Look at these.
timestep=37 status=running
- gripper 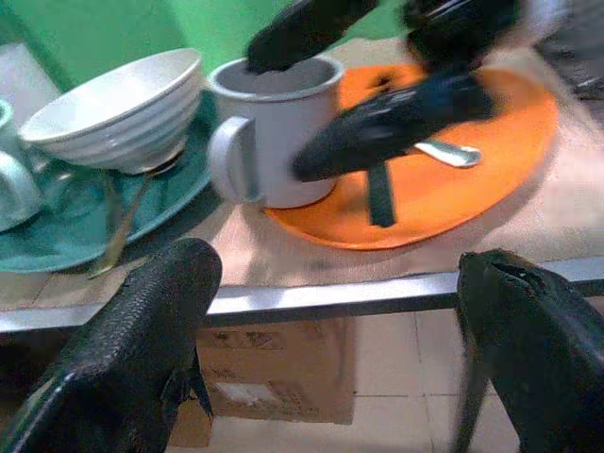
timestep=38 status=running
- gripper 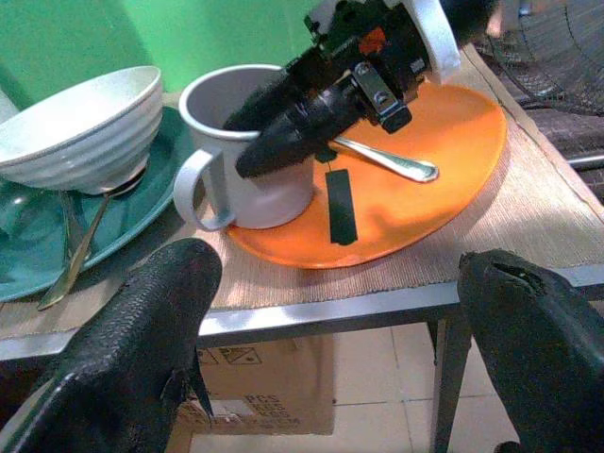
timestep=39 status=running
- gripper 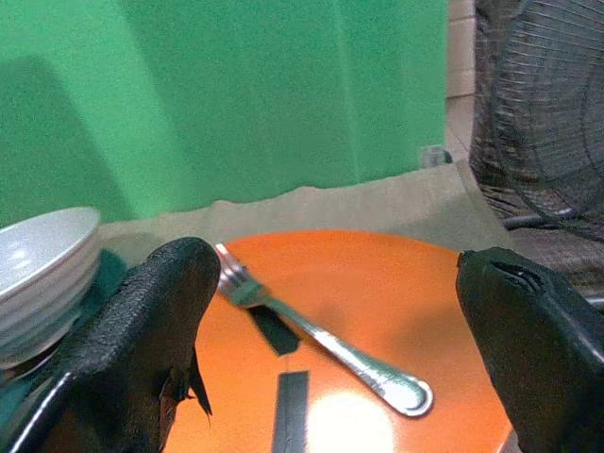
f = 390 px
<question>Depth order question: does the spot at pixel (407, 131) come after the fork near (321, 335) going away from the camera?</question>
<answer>Yes.</answer>
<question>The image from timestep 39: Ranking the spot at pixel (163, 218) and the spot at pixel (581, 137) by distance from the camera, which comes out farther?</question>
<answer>The spot at pixel (581, 137).</answer>
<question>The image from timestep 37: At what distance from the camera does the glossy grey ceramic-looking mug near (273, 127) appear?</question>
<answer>20.7 cm.</answer>
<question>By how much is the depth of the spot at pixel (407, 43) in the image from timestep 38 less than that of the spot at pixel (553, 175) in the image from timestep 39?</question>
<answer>40.4 cm.</answer>
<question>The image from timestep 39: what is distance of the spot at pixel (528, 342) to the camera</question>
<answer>7.2 cm.</answer>
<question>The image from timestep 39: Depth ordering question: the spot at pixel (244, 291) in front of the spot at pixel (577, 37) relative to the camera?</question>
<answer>Yes.</answer>
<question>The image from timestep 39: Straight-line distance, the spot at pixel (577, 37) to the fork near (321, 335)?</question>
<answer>47.7 cm.</answer>
